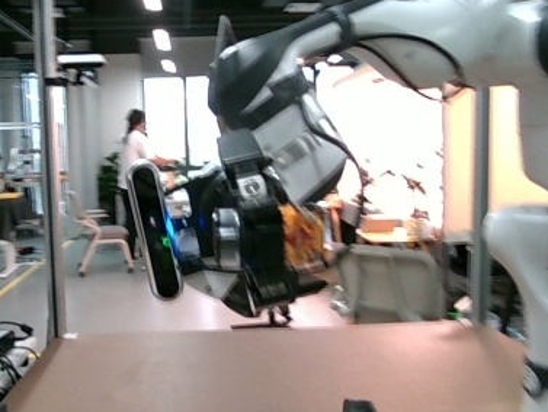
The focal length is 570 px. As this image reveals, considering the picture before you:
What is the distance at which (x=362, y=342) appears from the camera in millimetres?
1492

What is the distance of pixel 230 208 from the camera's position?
1.554 feet

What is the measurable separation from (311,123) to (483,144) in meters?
1.155

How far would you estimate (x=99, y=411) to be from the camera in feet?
3.510

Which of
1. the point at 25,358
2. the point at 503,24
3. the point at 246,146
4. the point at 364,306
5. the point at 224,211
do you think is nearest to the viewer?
the point at 224,211

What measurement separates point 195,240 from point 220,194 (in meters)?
0.045

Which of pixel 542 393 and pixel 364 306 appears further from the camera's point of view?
pixel 364 306

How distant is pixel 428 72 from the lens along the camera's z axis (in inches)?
28.93

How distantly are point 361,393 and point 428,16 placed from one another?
0.768 m

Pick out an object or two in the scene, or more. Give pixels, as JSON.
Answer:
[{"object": "orange switch", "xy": [301, 236]}]

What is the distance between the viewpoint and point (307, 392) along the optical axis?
3.874 ft

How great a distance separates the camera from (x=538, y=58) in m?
0.757

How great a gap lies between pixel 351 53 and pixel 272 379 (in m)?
0.779

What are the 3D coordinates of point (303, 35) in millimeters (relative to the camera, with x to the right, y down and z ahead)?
(32, -196, 653)

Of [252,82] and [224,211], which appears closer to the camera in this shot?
[224,211]

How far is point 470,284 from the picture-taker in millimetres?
1692

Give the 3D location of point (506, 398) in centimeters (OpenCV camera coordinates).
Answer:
(45.4, 37.8, 116.3)

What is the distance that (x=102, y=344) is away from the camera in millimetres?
1462
